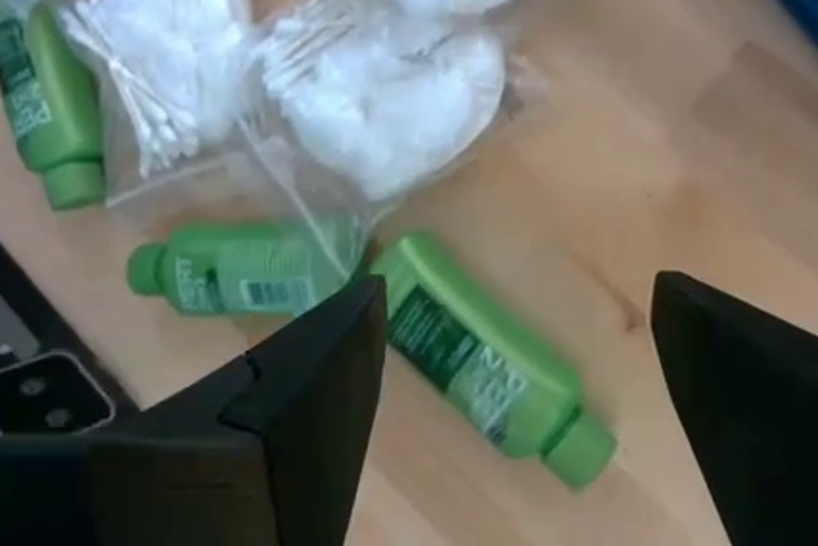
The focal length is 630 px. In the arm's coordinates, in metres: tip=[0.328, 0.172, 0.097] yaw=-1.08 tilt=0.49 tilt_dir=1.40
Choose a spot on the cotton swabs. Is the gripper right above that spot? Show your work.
Cotton swabs: at (167, 33)
Going straight down, the gripper lands at: (630, 240)
Error right in the image ≈ -0.172 m
Error up in the image ≈ 0.076 m
Image right, in the arm's axes = (cos(yaw), sin(yaw)) = (cos(-1.08), sin(-1.08)) = (0.471, -0.882)
Image up, in the arm's axes = (-sin(yaw), cos(yaw)) = (0.882, 0.471)
Move = error right × image right + error up × image up = -0.172 × (0.471, -0.882) + 0.076 × (0.882, 0.471) = (-0.014, 0.187) m
Goal = tip + move = (0.328, 0.172) + (-0.014, 0.187) = (0.314, 0.359) m
Length of the move = √((-0.014)² + 0.187²) = 0.188 m
Lined up (within 0.02 m)? 0.188 ≥ 0.02, so no
